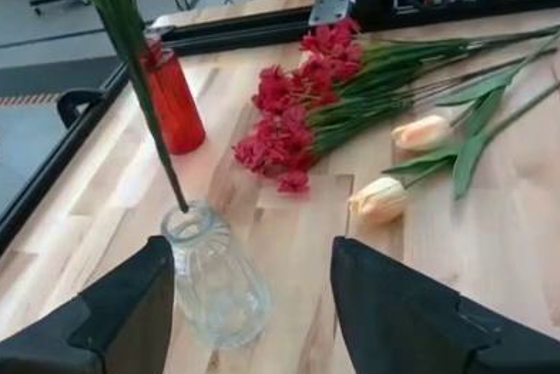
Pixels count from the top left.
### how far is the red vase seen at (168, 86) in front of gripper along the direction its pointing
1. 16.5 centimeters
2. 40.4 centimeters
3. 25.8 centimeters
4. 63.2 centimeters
2

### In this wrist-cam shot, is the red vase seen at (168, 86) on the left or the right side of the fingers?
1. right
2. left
2

